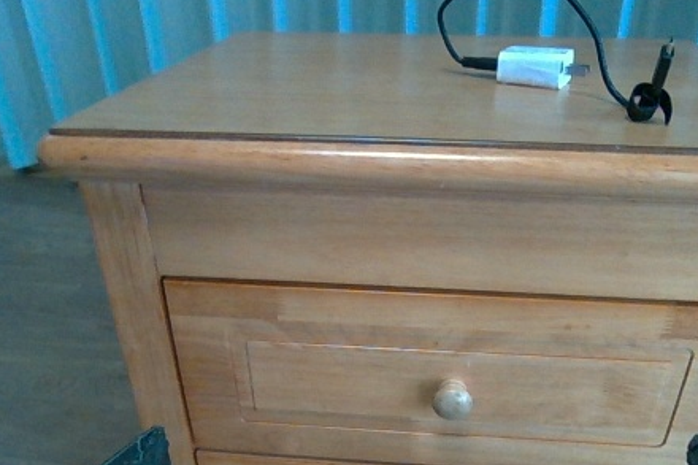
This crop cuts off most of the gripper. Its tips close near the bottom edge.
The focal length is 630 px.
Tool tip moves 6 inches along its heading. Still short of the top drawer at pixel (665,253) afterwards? yes
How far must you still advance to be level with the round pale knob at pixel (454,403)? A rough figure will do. In the gripper's forward direction, the gap from the tips to the round pale knob at pixel (454,403) measures 9 inches.
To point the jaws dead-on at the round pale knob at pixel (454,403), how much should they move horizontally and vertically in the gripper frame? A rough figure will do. To line the gripper up with the round pale knob at pixel (454,403) in its own frame, it should move 2 inches right and 7 inches down.
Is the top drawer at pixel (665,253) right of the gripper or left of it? Compared with the jaws, the top drawer at pixel (665,253) is off to the right.
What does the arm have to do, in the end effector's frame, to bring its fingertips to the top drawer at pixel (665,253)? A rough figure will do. The hand-frame displacement from the fingertips to the top drawer at pixel (665,253) is 6 inches right, 3 inches down and 9 inches forward.
